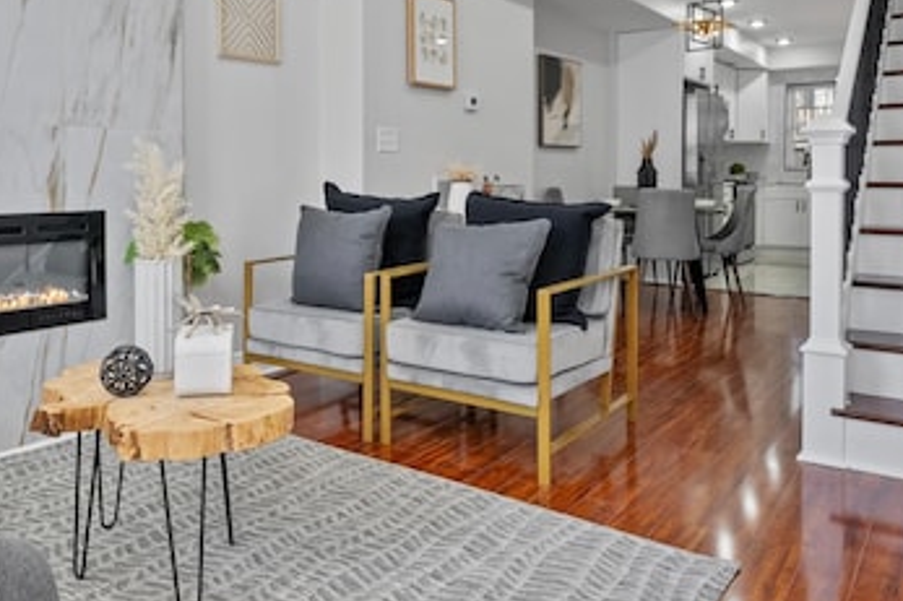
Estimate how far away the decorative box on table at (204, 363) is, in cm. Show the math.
Edge pixels: (204, 321), (204, 396)
Actual size ≈ 19.0 cm
Size in pixels = 396 - 321 = 75 px
Focal length ≈ 850 px
Depth = focal length × actual size / size in pixels = 850 × 19.0 / 75 = 215.3 cm
